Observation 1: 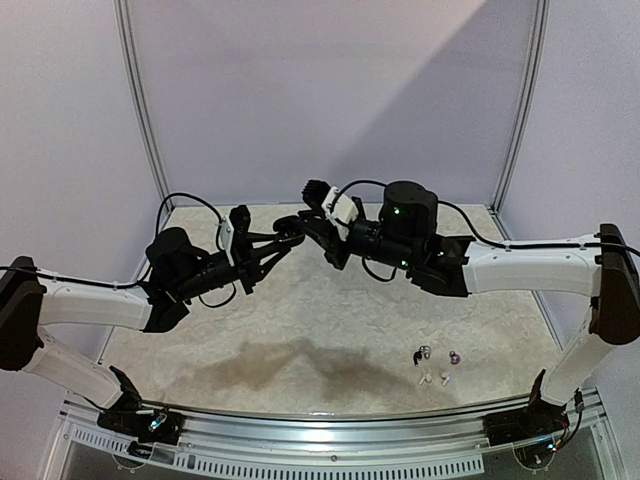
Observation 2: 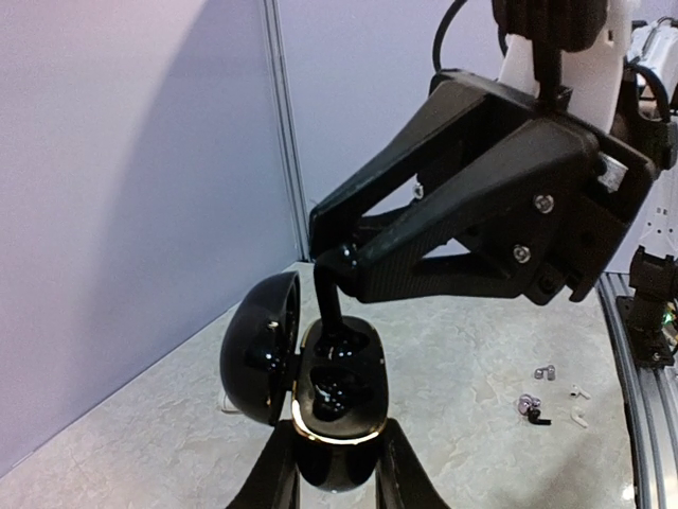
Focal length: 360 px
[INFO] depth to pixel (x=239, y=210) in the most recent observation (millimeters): 760
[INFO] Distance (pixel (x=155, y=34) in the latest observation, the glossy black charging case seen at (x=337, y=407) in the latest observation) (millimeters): 690
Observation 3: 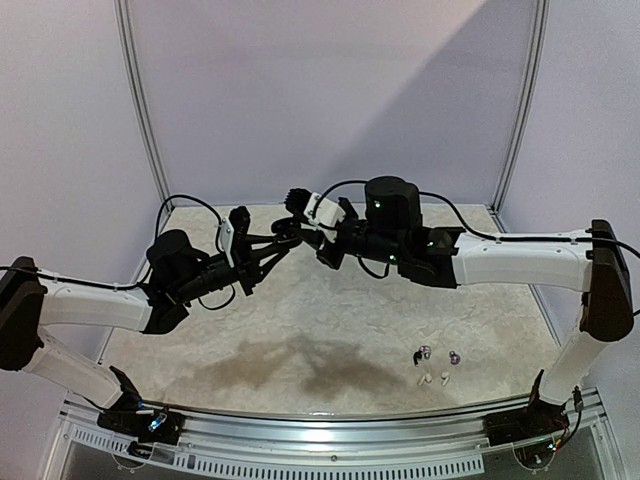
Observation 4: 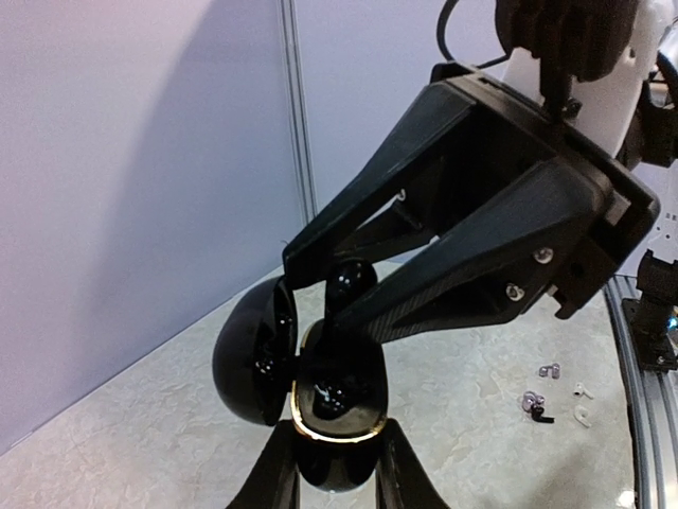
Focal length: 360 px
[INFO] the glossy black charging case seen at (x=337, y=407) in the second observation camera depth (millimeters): 77
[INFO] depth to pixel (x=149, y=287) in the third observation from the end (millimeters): 570
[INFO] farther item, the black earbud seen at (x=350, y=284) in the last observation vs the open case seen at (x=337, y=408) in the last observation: black earbud
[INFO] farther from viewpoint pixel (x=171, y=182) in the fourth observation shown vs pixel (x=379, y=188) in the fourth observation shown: pixel (x=171, y=182) in the fourth observation shown
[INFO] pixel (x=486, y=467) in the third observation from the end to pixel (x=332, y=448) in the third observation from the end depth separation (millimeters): 238
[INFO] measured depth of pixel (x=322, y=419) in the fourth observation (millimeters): 73
